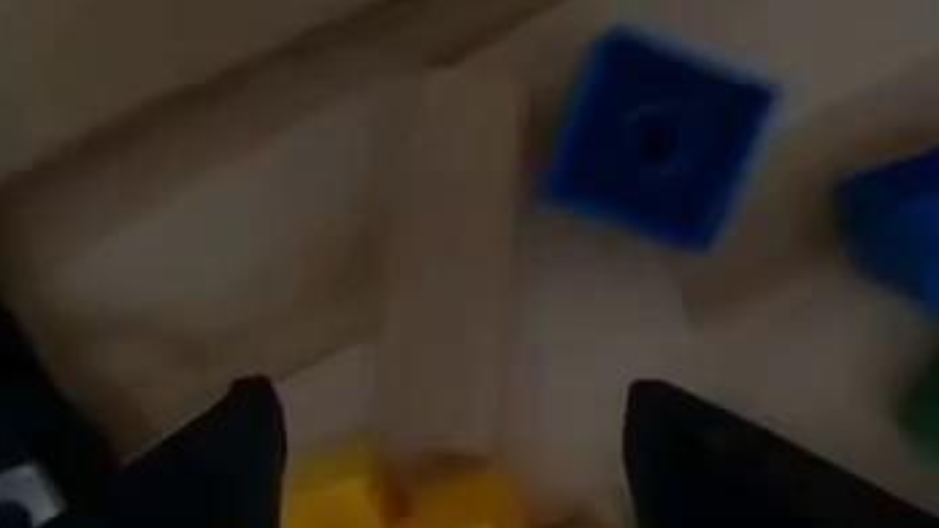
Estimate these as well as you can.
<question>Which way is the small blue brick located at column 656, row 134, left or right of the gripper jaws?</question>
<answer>right</answer>
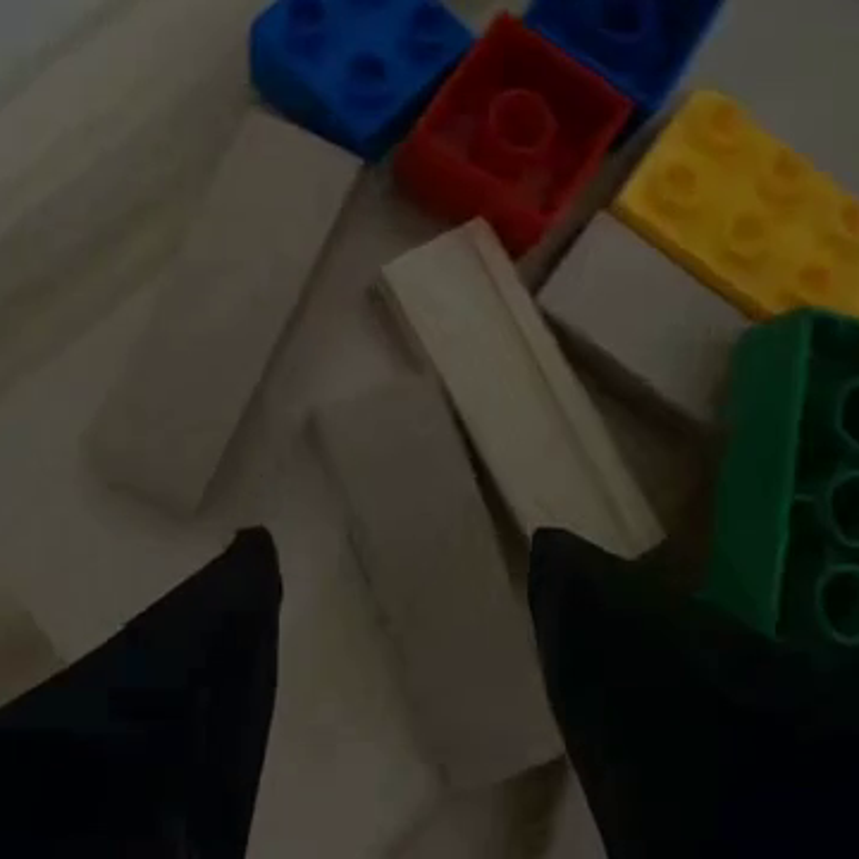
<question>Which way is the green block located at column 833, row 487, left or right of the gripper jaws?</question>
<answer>right</answer>
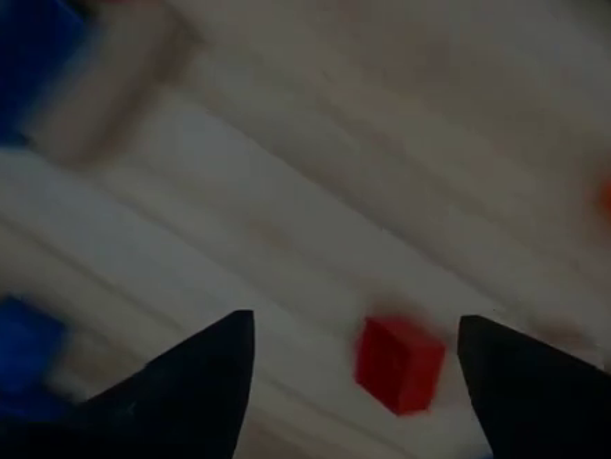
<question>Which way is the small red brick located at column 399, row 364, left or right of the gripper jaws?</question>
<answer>right</answer>
